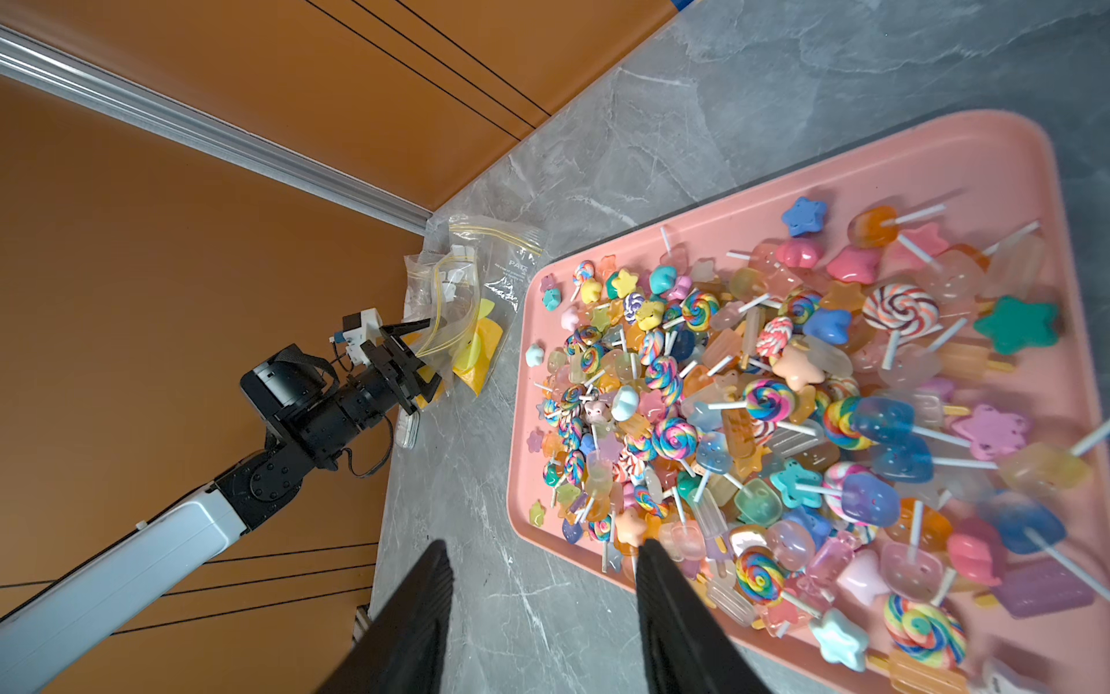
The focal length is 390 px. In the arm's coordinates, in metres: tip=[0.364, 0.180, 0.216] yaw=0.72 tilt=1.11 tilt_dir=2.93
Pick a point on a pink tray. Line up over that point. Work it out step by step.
Pink tray: pixel (977, 162)
Where the gripper would land: (808, 522)
Error right in the image ≈ 0.101 m
Error up in the image ≈ 0.160 m
Image right, in the arm's axes = (cos(yaw), sin(yaw)) = (cos(0.72), sin(0.72)) = (0.752, 0.659)
Image up, in the arm's axes = (-sin(yaw), cos(yaw)) = (-0.659, 0.752)
Move = error right × image right + error up × image up = 0.101 × (0.752, 0.659) + 0.160 × (-0.659, 0.752) = (-0.029, 0.187) m
Target = tip + move = (0.364, 0.180) + (-0.029, 0.187) = (0.335, 0.367) m
Distance to move = √((-0.029)² + 0.187²) = 0.189 m
Already lined up (within 0.02 m)? 0.189 ≥ 0.02, so no
